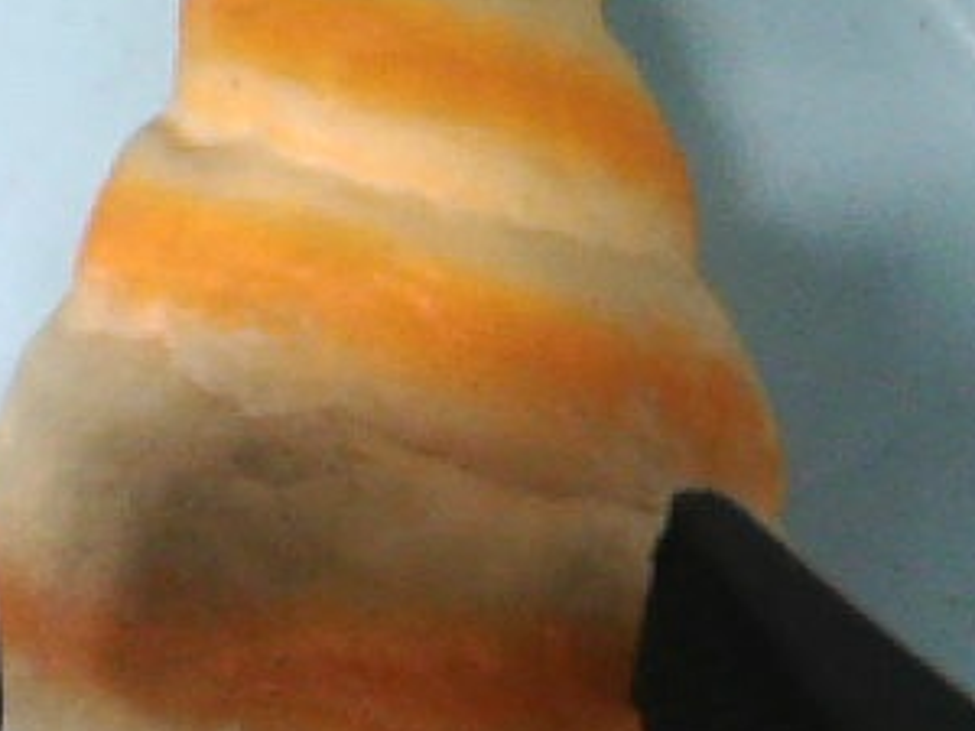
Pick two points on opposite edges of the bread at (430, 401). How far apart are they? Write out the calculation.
Physical size: about 6.6 cm
Edges: (69, 291), (778, 507)
Apparent size = sqrt((778 - 69)^2 + (507 - 291)^2) = 741 px
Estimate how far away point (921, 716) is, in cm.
8.4
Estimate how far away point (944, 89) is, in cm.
18.0
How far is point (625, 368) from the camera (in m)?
0.133
